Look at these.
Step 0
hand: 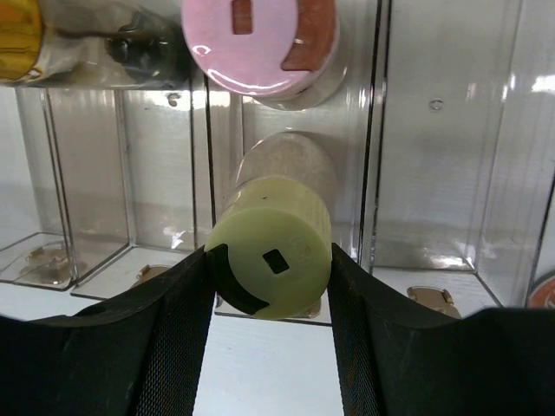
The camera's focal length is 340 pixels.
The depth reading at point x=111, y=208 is 25.2 centimetres.
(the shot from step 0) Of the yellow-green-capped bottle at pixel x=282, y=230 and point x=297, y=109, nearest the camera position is the yellow-green-capped bottle at pixel x=282, y=230.
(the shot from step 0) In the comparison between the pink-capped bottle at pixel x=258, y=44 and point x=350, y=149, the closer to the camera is the pink-capped bottle at pixel x=258, y=44.
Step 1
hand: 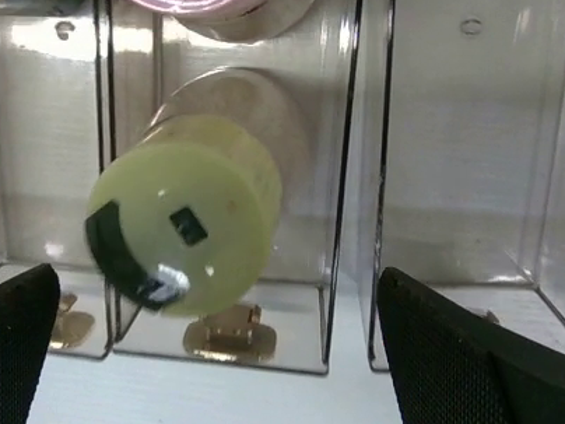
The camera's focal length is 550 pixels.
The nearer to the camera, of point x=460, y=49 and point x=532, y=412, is point x=532, y=412.
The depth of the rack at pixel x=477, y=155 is 23.2 centimetres.
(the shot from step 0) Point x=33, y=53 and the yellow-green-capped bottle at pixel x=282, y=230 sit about 9.5 centimetres from each other.
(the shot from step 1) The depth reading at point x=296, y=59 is 22.2 centimetres.
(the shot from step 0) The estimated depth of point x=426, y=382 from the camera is 5.0 centimetres.
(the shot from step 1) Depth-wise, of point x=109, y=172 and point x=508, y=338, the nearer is point x=508, y=338.
